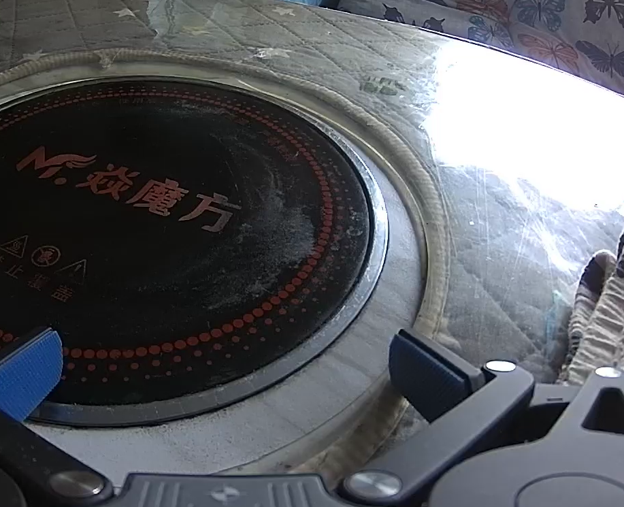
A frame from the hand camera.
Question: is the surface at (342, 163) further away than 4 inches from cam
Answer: yes

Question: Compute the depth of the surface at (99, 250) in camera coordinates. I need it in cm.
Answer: 19 centimeters

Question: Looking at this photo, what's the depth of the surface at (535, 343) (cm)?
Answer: 19 centimeters

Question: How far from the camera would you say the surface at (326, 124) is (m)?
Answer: 0.29 meters

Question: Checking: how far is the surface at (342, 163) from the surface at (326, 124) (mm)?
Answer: 45 millimeters

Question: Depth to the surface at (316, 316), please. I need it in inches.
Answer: 7 inches

